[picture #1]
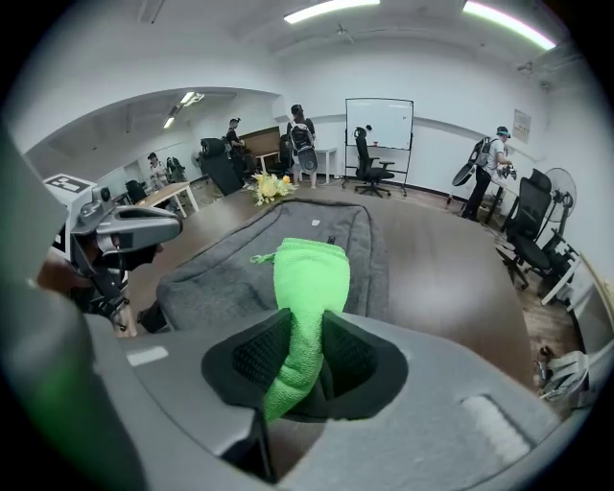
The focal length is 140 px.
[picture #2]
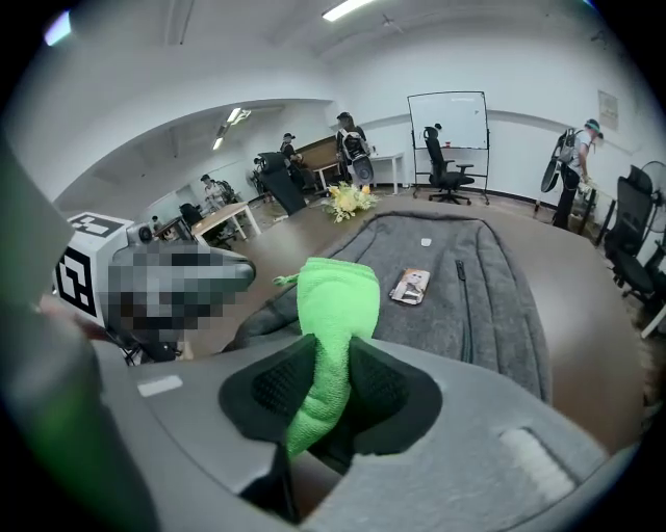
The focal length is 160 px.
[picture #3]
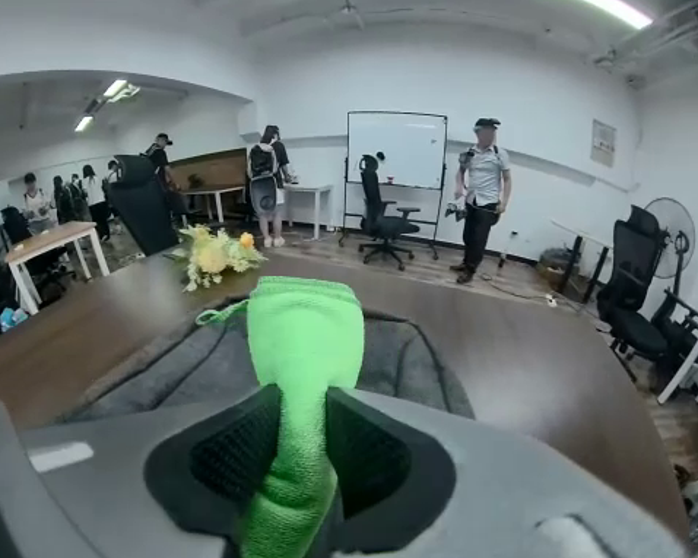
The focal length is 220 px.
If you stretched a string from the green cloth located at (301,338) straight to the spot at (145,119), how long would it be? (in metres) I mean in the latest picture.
6.630

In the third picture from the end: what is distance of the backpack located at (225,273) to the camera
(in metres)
0.223

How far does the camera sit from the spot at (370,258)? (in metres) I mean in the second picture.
0.292

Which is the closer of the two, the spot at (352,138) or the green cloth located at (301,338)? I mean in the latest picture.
green cloth located at (301,338)

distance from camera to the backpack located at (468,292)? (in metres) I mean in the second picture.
0.168

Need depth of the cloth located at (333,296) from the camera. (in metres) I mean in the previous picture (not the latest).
0.112

